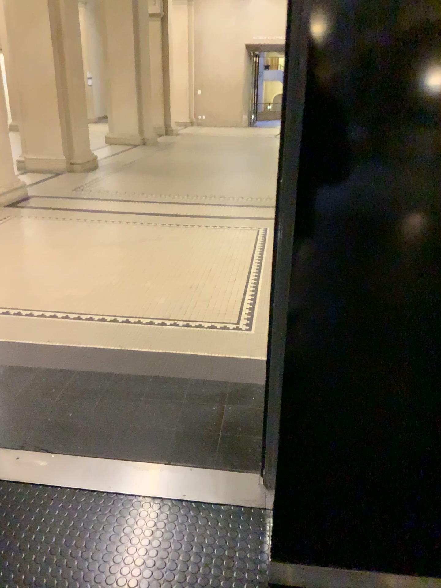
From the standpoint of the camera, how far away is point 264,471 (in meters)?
1.81

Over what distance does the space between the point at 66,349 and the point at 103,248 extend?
190 centimetres

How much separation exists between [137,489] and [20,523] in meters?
0.41

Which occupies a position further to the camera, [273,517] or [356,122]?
[273,517]

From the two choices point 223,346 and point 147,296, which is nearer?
point 223,346

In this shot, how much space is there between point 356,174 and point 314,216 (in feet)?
0.40

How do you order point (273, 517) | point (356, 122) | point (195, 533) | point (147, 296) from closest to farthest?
point (356, 122) → point (273, 517) → point (195, 533) → point (147, 296)

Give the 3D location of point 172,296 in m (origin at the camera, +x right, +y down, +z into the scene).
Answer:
(-0.34, 0.06, 3.48)

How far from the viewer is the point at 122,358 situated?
2668 mm

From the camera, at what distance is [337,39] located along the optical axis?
3.02ft

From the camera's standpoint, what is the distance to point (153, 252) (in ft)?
14.4

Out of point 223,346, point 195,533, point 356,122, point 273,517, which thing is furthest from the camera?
point 223,346

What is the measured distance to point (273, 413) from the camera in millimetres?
1582

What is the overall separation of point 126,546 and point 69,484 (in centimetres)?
36

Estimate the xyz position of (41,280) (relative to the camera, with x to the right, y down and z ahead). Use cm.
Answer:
(-137, -6, 375)

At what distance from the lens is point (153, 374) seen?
254cm

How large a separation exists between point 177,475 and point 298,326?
1.01 m

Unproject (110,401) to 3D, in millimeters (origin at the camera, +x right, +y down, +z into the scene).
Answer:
(-514, 538, 2299)

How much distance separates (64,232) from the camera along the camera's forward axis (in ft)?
16.3

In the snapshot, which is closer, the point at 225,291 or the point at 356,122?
the point at 356,122

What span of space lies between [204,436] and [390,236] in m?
1.33

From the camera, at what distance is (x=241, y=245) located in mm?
4570

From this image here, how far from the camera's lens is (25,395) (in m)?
2.34
